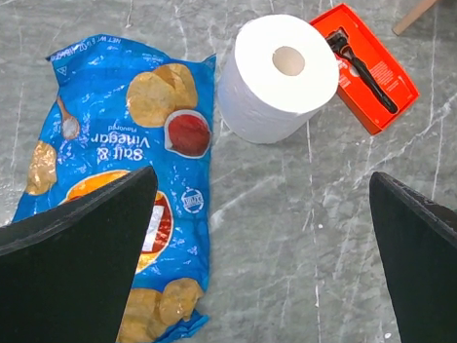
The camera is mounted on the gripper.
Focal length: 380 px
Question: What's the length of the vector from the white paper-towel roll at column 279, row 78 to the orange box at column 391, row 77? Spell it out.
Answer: Twenty-three centimetres.

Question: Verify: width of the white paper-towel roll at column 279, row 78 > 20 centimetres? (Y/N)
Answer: N.

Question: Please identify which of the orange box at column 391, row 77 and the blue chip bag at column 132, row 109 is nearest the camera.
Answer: The blue chip bag.

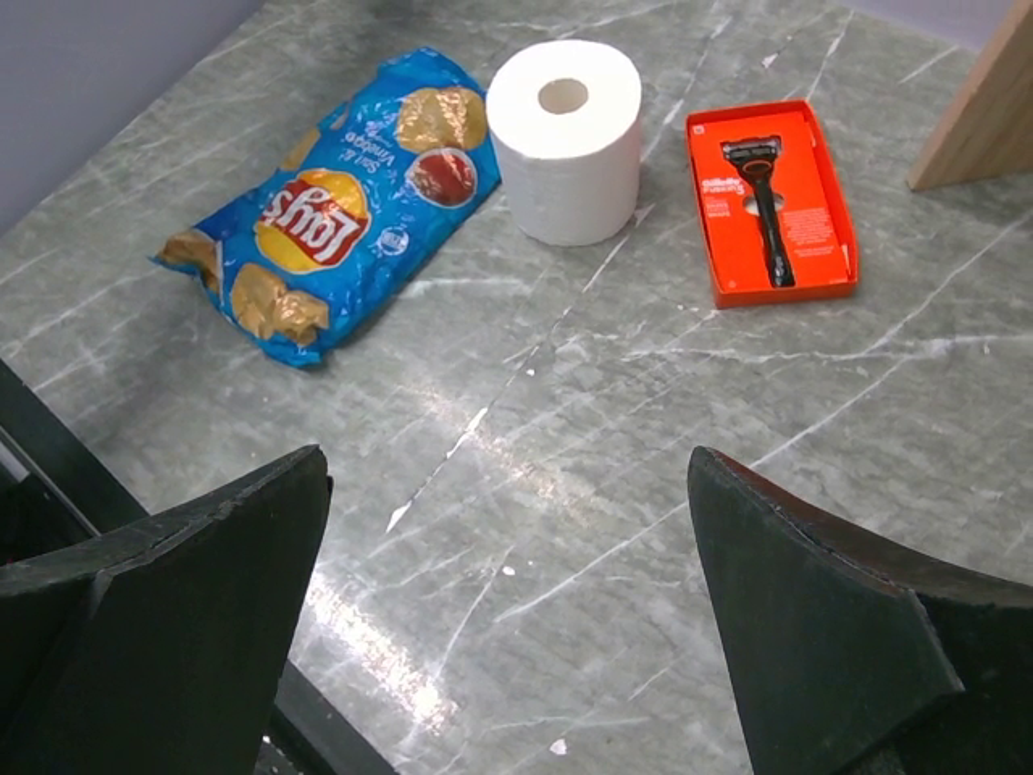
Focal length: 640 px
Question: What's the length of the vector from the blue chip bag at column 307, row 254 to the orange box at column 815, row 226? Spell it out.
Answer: Thirty-nine centimetres.

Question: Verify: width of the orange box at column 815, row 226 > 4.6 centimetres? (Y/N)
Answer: Y.

